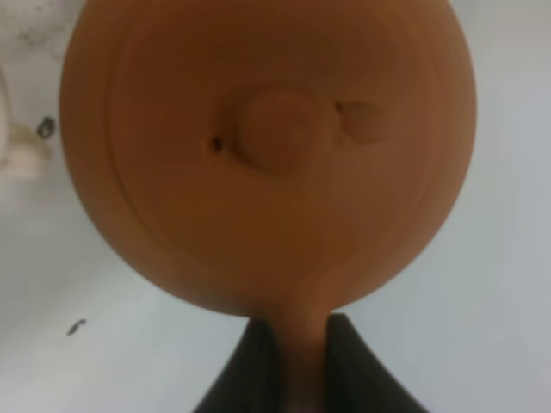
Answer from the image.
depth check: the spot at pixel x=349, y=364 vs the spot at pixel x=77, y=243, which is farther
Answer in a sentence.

Of the spot at pixel x=349, y=364 and the spot at pixel x=77, y=243, the more distant from the viewpoint is the spot at pixel x=77, y=243.

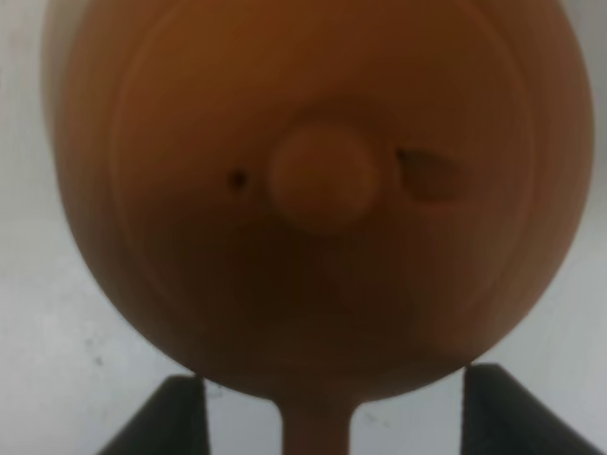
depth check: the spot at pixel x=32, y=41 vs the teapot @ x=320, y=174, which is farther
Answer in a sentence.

Of the spot at pixel x=32, y=41 and the teapot @ x=320, y=174, the more distant from the viewpoint is the spot at pixel x=32, y=41.

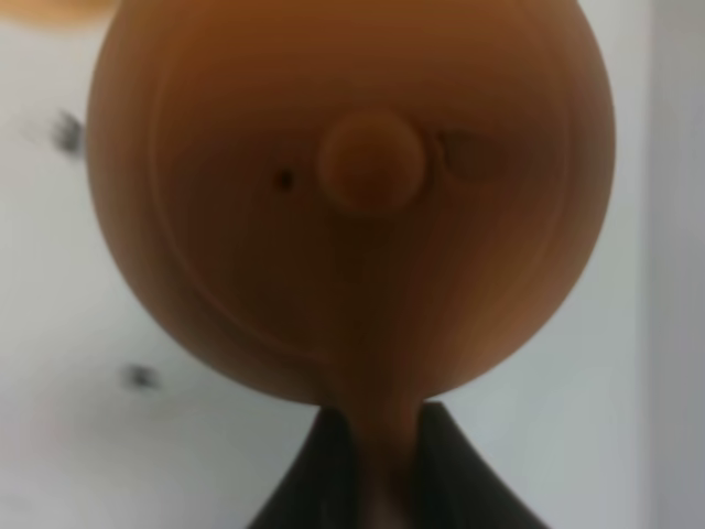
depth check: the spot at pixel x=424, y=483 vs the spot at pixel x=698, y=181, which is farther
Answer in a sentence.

Of the spot at pixel x=424, y=483 and the spot at pixel x=698, y=181, the more distant from the viewpoint is the spot at pixel x=698, y=181.

